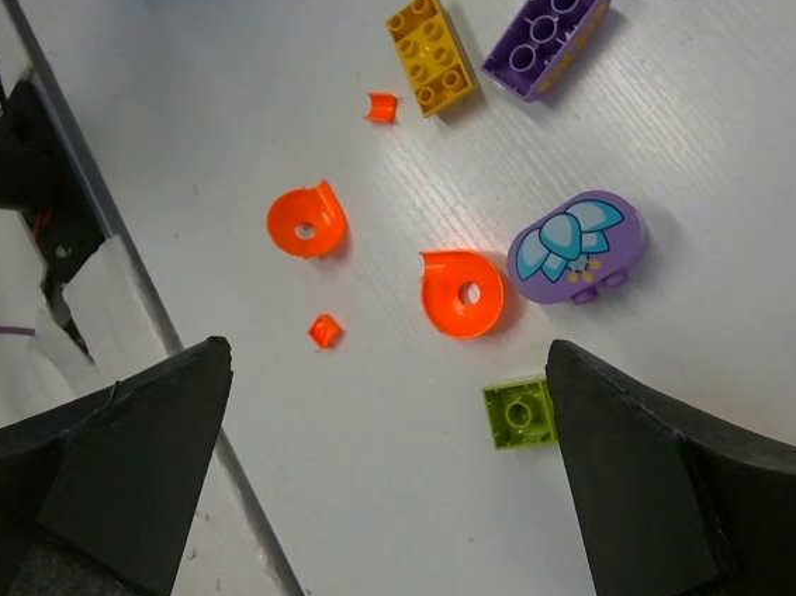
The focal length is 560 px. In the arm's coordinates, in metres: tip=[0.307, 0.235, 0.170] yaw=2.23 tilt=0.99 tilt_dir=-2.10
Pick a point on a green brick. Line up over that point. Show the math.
Green brick: at (522, 411)
Going straight down, the gripper lands at: (548, 321)
Offset right in the picture ~ -0.010 m
Offset up in the picture ~ -0.045 m
Picture right, in the arm's axes = (cos(yaw), sin(yaw)) = (cos(2.23), sin(2.23)) = (-0.612, 0.790)
Picture up, in the arm's axes = (-sin(yaw), cos(yaw)) = (-0.790, -0.612)
Move = offset right * picture right + offset up * picture up = -0.010 * (-0.612, 0.790) + (-0.045) * (-0.790, -0.612) = (0.042, 0.020) m
New position = tip + move = (0.307, 0.235) + (0.042, 0.020) = (0.349, 0.255) m
Distance to move = sqrt(0.042**2 + 0.020**2) = 0.047 m
Lined up before moving (within 0.02 m)? 0.047 >= 0.02, so no
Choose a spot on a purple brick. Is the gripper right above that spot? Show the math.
Purple brick: at (566, 10)
Going straight down, the gripper lands at: (548, 321)
Offset right in the picture ~ 0.015 m
Offset up in the picture ~ 0.148 m
Picture right, in the arm's axes = (cos(yaw), sin(yaw)) = (cos(2.23), sin(2.23)) = (-0.612, 0.790)
Picture up, in the arm's axes = (-sin(yaw), cos(yaw)) = (-0.790, -0.612)
Move = offset right * picture right + offset up * picture up = 0.015 * (-0.612, 0.790) + 0.148 * (-0.790, -0.612) = (-0.126, -0.079) m
New position = tip + move = (0.307, 0.235) + (-0.126, -0.079) = (0.181, 0.156) m
Distance to move = sqrt((-0.126)**2 + (-0.079)**2) = 0.149 m
Lined up (within 0.02 m)? 0.149 >= 0.02, so no
